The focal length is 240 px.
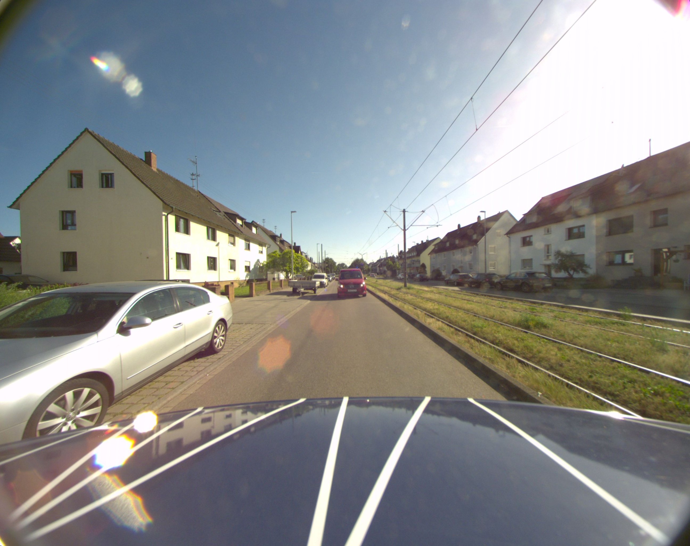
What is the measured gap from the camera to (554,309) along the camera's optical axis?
31.7ft

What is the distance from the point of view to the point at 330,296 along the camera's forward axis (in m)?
18.2

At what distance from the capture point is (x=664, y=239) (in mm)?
17250

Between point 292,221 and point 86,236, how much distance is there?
16371 millimetres

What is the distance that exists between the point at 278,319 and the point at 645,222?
1078 inches

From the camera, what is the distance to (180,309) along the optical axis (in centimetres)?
425

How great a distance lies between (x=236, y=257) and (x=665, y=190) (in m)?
36.4

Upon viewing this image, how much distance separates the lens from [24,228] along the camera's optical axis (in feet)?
52.1

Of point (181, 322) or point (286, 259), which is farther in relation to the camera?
point (286, 259)

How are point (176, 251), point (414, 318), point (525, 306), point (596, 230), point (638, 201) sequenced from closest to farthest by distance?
1. point (414, 318)
2. point (525, 306)
3. point (176, 251)
4. point (638, 201)
5. point (596, 230)

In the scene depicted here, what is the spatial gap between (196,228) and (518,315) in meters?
22.0

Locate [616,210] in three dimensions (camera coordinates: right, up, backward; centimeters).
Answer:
(2260, 542, -2030)

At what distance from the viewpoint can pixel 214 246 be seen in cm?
2229

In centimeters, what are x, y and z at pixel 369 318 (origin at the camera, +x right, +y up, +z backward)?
(82, -154, -864)

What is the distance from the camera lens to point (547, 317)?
8.07m

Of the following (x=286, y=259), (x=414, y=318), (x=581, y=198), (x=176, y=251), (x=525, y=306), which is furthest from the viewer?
(x=286, y=259)

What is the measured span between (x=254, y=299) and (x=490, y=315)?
13118 mm

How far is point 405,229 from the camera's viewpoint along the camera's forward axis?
21768 millimetres

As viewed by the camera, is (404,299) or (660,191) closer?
(404,299)

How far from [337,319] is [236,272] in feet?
70.8

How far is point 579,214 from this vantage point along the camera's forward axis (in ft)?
76.5

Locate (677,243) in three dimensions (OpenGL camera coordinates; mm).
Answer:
(22641, 2167, -16567)

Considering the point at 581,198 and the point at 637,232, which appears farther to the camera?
the point at 581,198
